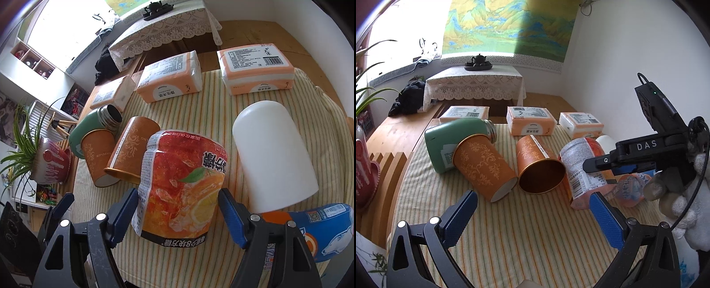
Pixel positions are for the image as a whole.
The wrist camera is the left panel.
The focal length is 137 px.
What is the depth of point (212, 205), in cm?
10.8
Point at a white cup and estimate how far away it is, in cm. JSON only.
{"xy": [274, 159], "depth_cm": 8.8}
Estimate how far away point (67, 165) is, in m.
0.355
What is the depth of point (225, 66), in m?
0.162
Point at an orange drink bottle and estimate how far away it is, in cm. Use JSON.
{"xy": [183, 188], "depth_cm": 10.0}
